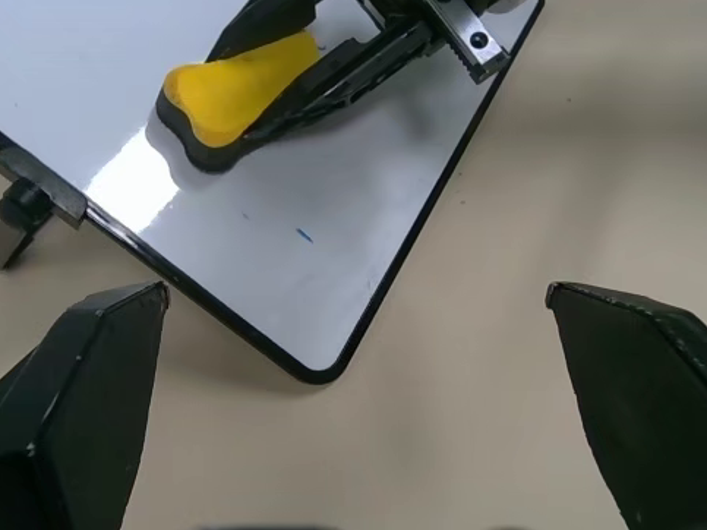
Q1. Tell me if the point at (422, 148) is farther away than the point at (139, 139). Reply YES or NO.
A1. YES

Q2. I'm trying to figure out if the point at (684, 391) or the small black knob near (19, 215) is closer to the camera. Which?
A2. the point at (684, 391)

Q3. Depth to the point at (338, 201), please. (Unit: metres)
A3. 0.224 metres

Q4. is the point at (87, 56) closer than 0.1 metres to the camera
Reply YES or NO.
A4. NO

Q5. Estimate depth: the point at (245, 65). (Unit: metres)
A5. 0.204 metres

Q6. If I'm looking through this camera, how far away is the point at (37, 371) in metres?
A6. 0.064 metres

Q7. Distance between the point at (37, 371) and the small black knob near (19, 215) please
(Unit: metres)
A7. 0.136 metres

